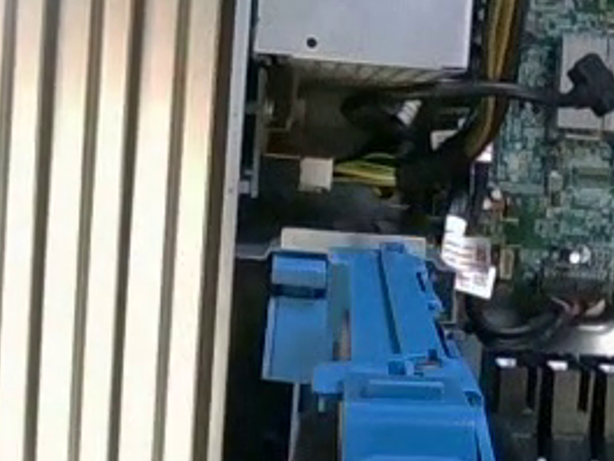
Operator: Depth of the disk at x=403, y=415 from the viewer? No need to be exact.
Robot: 12 centimeters
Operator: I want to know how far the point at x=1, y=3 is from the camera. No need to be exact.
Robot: 43 centimeters
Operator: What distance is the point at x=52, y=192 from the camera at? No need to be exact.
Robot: 44 centimeters
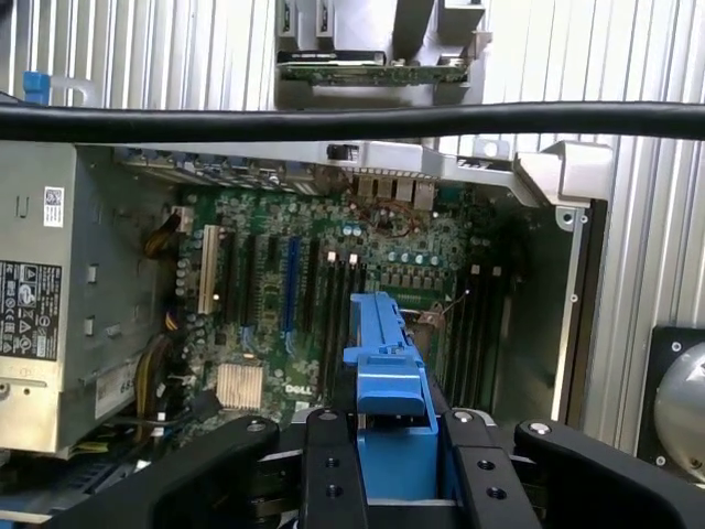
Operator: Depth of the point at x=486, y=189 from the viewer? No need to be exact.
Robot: 31 centimeters
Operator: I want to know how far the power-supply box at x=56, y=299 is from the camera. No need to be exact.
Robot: 29 centimeters
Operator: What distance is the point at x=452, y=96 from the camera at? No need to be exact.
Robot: 42 centimeters
